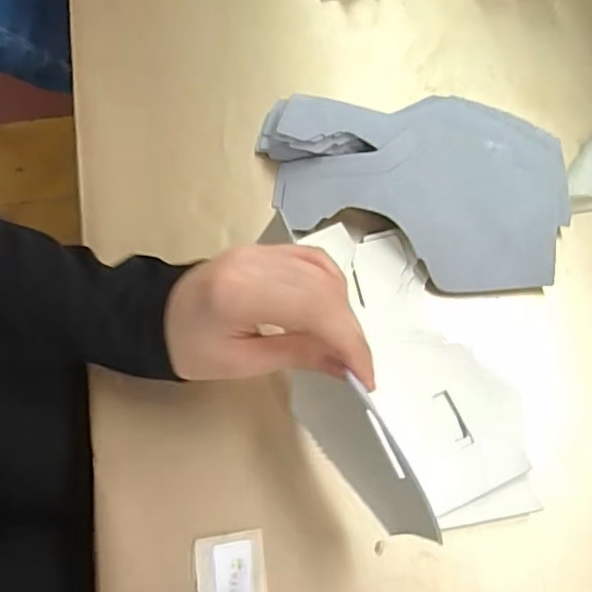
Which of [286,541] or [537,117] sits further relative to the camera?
[537,117]

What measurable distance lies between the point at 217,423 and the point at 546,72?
35.7 cm

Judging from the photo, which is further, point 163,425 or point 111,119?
point 111,119

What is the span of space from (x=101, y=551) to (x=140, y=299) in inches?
5.69

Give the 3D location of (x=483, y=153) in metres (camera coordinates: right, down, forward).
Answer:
(0.122, -0.093, 0.374)

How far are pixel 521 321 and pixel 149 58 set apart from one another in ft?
1.087

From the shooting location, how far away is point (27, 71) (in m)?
0.674

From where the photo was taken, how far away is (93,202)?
414mm

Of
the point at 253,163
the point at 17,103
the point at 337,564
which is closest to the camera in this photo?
the point at 337,564

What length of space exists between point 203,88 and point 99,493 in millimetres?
285

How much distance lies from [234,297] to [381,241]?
161mm

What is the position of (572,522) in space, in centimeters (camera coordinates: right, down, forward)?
(16.2, 13.2, 34.2)

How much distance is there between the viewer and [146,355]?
1.008 ft

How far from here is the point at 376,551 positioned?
33.5 centimetres

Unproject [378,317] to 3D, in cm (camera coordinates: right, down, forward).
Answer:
(5.2, 1.3, 37.1)

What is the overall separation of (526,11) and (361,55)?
14.2cm

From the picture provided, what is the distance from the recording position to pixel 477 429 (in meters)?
0.351

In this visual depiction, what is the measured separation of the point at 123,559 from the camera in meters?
0.334

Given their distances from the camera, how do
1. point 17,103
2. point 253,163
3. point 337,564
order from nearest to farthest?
point 337,564 → point 253,163 → point 17,103

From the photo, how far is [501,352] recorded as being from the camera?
14.68 inches

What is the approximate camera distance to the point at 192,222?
0.406 meters

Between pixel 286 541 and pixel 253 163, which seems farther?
pixel 253 163

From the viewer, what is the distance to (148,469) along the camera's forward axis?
350mm
